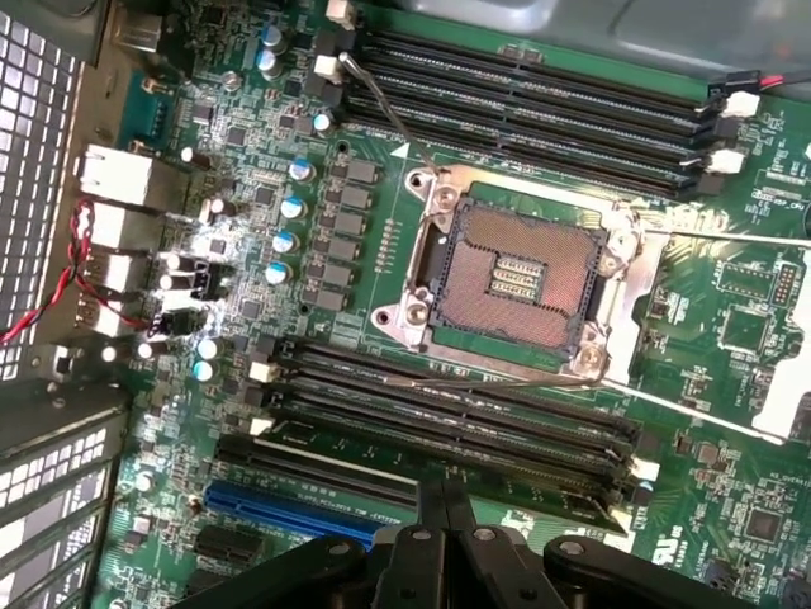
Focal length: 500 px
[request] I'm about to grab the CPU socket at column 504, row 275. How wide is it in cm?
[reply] 8.5 centimetres
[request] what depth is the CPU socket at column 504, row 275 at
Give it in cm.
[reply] 19.8 centimetres
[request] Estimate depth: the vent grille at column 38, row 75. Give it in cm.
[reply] 15.1 centimetres
